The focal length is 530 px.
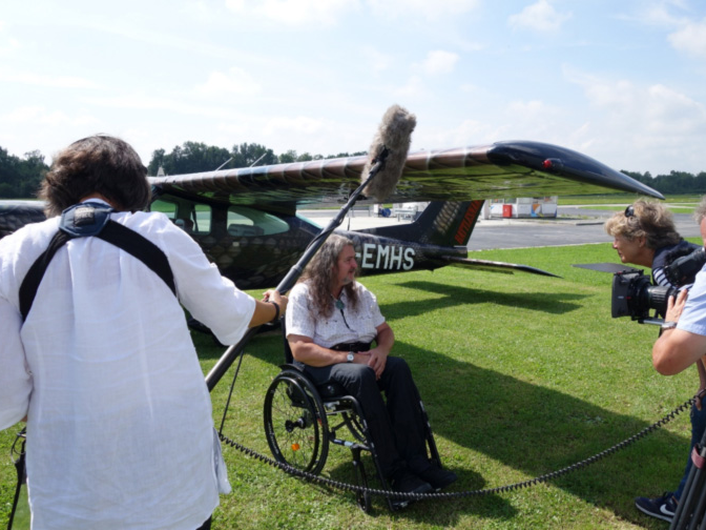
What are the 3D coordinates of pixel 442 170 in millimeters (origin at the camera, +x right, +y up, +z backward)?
(795, 832, -4666)

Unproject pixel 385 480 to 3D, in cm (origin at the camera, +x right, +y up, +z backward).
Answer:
(18, -118, -289)

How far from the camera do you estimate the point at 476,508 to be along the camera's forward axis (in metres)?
3.01

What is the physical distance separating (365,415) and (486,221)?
120ft

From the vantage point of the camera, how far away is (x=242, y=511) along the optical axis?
2999mm

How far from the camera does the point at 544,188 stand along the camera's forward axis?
504 centimetres

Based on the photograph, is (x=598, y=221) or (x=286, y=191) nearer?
(x=286, y=191)

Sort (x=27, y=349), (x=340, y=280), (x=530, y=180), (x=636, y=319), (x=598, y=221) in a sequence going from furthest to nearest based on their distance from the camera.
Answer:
(x=598, y=221) → (x=530, y=180) → (x=340, y=280) → (x=636, y=319) → (x=27, y=349)

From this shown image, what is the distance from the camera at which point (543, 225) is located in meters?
33.5

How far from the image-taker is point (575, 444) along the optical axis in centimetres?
386

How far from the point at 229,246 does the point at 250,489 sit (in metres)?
4.54

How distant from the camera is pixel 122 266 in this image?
1.31m

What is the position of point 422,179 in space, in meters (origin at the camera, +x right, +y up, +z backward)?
(0.69, 0.84, -5.19)

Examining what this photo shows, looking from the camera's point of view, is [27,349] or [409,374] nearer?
[27,349]

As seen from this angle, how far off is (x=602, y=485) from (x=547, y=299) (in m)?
6.44

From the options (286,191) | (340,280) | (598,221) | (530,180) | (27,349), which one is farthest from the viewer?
(598,221)

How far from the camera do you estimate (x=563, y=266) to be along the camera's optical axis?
13.9 meters

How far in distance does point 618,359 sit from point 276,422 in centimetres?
397

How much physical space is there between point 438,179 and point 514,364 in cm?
221

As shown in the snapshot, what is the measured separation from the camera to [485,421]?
4.27m

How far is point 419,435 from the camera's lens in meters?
3.09

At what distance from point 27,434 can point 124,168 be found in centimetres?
74

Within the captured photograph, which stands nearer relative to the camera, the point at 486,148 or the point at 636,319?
the point at 636,319
